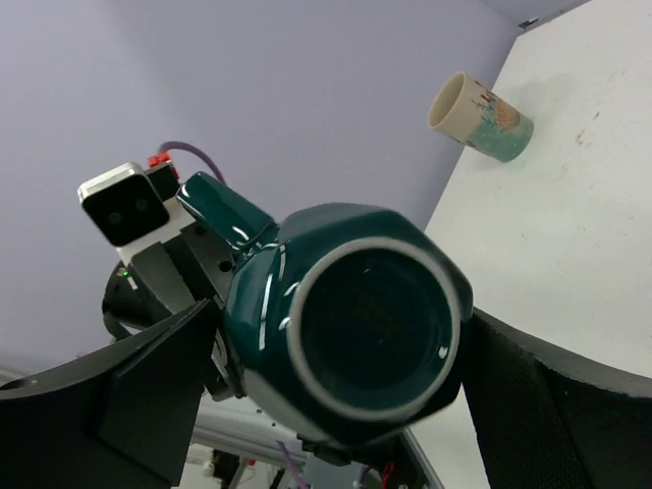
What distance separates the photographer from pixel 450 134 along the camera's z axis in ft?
1.987

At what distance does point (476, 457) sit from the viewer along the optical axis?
45.7 centimetres

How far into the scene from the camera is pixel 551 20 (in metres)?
0.676

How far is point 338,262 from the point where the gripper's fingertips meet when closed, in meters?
0.049

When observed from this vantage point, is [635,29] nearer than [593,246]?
No

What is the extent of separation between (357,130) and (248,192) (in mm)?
244

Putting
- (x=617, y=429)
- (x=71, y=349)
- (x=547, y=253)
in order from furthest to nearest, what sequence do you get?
(x=71, y=349) > (x=547, y=253) > (x=617, y=429)

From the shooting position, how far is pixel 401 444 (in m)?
0.577

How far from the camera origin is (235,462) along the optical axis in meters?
1.442

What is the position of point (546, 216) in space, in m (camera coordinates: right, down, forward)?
(0.269, -0.043, 0.504)

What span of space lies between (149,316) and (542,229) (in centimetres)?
45.9

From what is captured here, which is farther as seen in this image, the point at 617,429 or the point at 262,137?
the point at 262,137

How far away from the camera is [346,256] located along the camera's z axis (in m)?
0.103

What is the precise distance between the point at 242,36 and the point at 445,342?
75.8 cm

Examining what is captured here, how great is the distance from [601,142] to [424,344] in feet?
1.598

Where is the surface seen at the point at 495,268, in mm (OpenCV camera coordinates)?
(225, 24, 557)

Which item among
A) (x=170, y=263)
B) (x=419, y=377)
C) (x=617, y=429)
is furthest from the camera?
(x=170, y=263)

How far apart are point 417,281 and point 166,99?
74.3 cm

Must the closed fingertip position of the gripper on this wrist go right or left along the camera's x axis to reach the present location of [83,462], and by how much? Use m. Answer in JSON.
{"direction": "left", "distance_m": 0.044}

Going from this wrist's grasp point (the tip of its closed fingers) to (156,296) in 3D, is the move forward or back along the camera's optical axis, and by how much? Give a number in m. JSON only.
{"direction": "forward", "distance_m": 0.080}

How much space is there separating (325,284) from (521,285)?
462 mm

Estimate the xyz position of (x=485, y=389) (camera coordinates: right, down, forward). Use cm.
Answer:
(4.2, 3.9, 11.1)

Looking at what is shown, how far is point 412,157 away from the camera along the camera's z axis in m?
0.818

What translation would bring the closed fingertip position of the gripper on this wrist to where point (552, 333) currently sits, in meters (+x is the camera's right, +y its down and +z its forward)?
(0.236, 0.071, 0.277)

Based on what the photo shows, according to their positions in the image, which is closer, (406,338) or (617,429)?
(617,429)

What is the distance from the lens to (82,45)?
0.673 meters

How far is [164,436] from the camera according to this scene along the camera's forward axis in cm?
10.4
